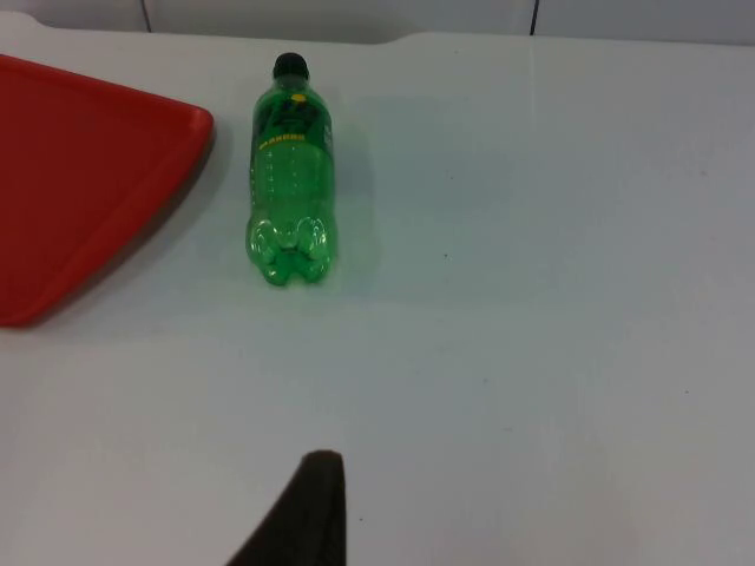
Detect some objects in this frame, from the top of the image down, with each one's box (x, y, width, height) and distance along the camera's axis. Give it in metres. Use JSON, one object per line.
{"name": "green plastic bottle", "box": [247, 53, 89, 232], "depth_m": 0.478}
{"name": "red tray", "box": [0, 55, 212, 270], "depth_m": 0.596}

